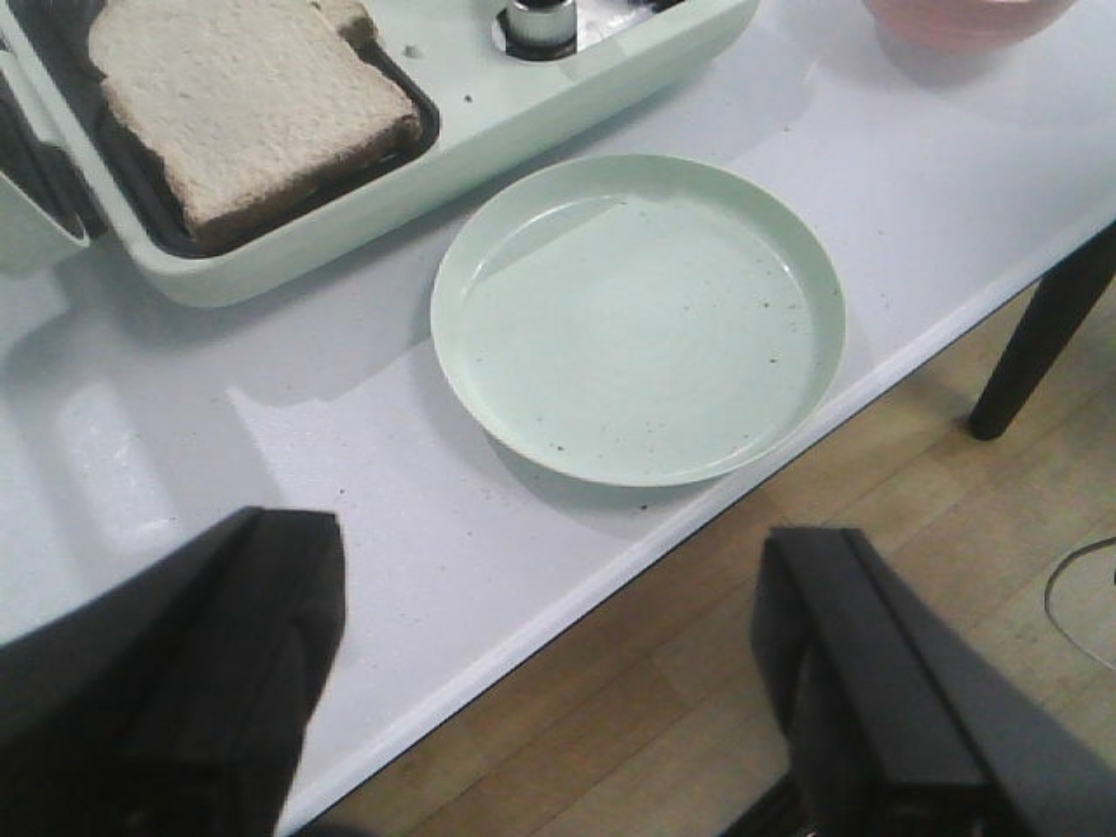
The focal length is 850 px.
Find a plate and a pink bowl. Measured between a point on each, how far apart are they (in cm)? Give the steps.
Plate: at (637, 313), depth: about 39.9 cm
Pink bowl: at (966, 30), depth: about 45.1 cm
Gap across the image: about 23.3 cm
Depth gap = 45.1 - 39.9 = 5.2 cm
Straight-line distance = sqrt(gap across the image^2 + depth gap^2) = sqrt(23.3^2 + 5.2^2) = 23.9 cm
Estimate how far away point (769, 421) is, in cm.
36.5
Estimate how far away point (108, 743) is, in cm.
7.3
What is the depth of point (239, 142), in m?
0.360
